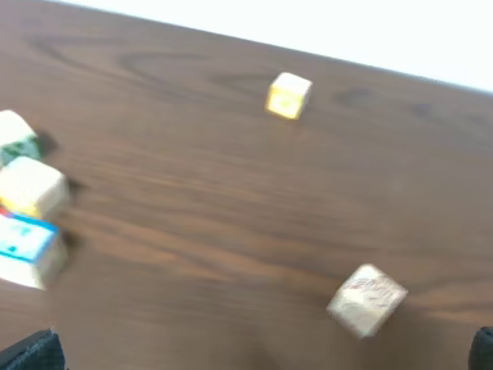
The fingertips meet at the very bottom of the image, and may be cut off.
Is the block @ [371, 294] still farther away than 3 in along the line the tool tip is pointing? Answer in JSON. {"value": true}
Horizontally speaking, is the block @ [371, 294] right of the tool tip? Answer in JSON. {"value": true}
